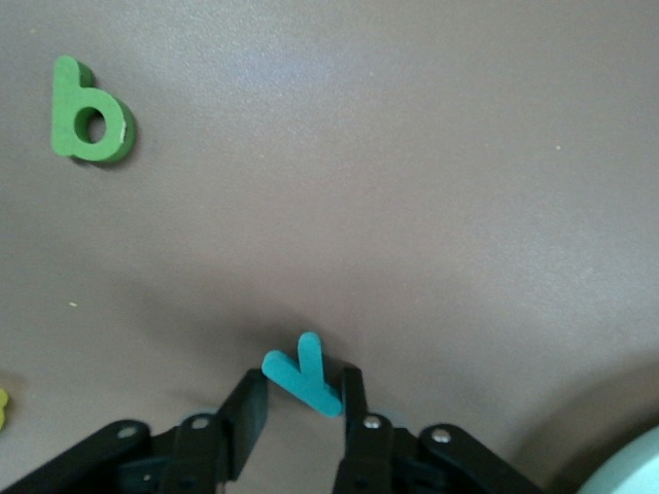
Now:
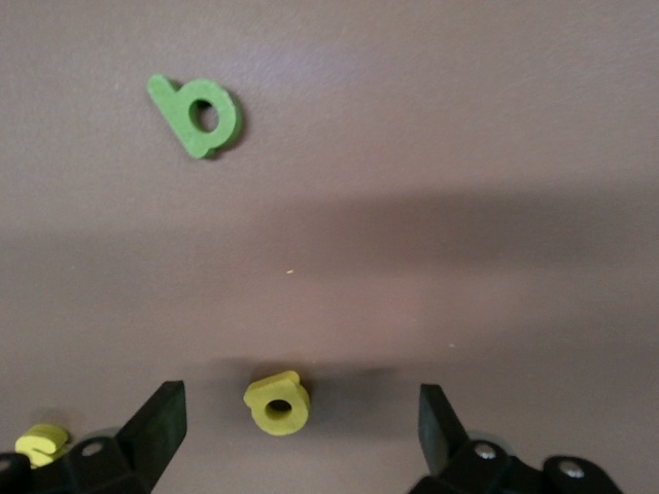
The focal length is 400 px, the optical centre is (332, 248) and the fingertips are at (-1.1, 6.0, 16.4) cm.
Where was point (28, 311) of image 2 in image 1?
out of view
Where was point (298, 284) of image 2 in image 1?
[72, 319]
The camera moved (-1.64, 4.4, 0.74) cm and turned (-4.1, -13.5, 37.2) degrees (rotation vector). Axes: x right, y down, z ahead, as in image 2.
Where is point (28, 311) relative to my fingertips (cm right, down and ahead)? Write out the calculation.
Same point in image 1: out of view, so can't triangulate
Estimated depth ≈ 17.4 cm
Right of the camera ≈ -13.4 cm
Down from the camera ≈ 2.8 cm
From the fingertips = (right, down, depth) - fingertips = (-13.4, 2.8, 17.4) - (-1.1, 6.0, 16.4) = (-12.3, -3.2, 1.0) cm
Is that point where the fingertips would close? no
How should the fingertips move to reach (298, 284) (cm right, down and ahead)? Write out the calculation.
Same point in image 1: (72, 319)
Lens distortion: small
Without the rotation = (72, 319) rotated by (4.1, 13.5, -37.2) degrees = (261, 385)
Disparity in y = 385 - 284 = 101 px
Pixels from centre = 385 - 248 = 137 px
Depth = (focal length · move down - pixels from centre · move ahead) / disparity = (400 · 4.4 - 137 · 0.74) / 101 = (1760 - 101.38) / 101 = 1658.62 / 101 = 16.4 cm
Right of the camera = (x - centre x) · depth / focal length = (298 - 332) · 16.4 / 400 = -1.4 cm
Down from the camera = (y - centre y) · depth / focal length = (284 - 248) · 16.4 / 400 = 1.5 cm
From the fingertips = (right, down, depth) - fingertips = (-1.4, 1.5, 16.4) - (-1.1, 6.0, 16.4) = (-0.3, -4.5, 0.0) cm
Is that point where the fingertips would close? no
